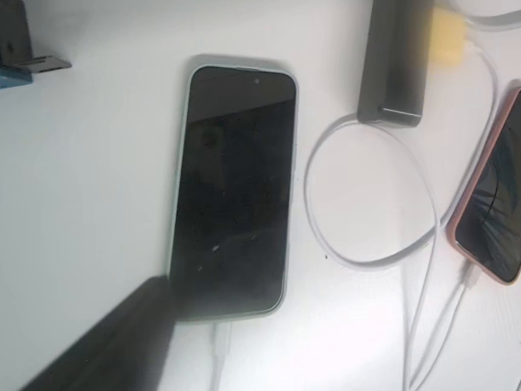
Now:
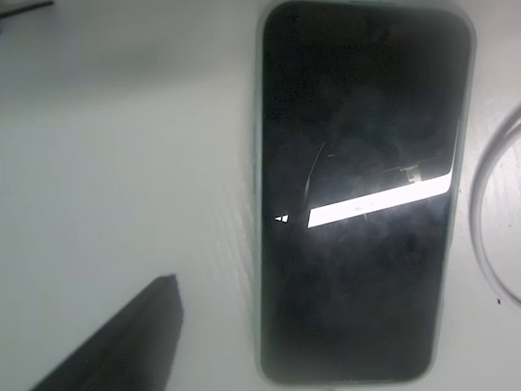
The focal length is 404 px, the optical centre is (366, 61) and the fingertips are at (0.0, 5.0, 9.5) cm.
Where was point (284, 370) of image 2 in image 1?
[186, 311]
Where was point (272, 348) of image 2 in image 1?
[178, 295]
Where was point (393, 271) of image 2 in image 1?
[255, 232]
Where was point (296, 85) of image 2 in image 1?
[205, 113]
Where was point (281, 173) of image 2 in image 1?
[193, 164]
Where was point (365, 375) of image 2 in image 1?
[237, 310]
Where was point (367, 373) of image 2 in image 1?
[239, 309]
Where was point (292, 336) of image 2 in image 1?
[191, 285]
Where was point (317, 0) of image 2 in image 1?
[217, 66]
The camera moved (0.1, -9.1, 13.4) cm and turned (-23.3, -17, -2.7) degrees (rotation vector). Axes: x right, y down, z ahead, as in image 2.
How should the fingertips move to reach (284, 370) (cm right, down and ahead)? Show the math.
Match in image 1: (186, 311)
Lens distortion: small
Corrected for the turn = (186, 311) rotated by (23.3, 17, 2.7) degrees = (326, 106)
Disparity in y = 106 − 370 = -264 px
Pixels from centre = 106 − 61 = 45 px
Depth = (focal length × move down − pixels from centre × move ahead) ÷ disparity = (404 × (-9.1) − 45 × 13.4) ÷ (-264) = (-3676.4 − 603) ÷ (-264) = -4279.4 ÷ (-264) = 16.2 cm
Right of the camera ≈ -3.3 cm
Down from the camera ≈ 11.6 cm
From the fingertips = (right, down, depth) − fingertips = (-3.3, 11.6, 16.2) − (0.0, 5.0, 9.5) = (-3.3, 6.6, 6.7) cm
Between the fingers? no
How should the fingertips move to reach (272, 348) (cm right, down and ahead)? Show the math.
Match in image 1: (178, 295)
Lens distortion: small
Corrected for the turn = (178, 295) rotated by (23.3, 17, 2.7) degrees = (319, 94)
Disparity in y = 94 − 348 = -254 px
Pixels from centre = 94 − 61 = 33 px
Depth = (focal length × move down − pixels from centre × move ahead) ÷ disparity = (404 × (-9.1) − 33 × 13.4) ÷ (-254) = (-3676.4 − 442.2) ÷ (-254) = -4118.6 ÷ (-254) = 16.2 cm
Right of the camera ≈ -3.8 cm
Down from the camera ≈ 10.8 cm
From the fingertips = (right, down, depth) − fingertips = (-3.8, 10.8, 16.2) − (0.0, 5.0, 9.5) = (-3.8, 5.8, 6.7) cm
Between the fingers? no
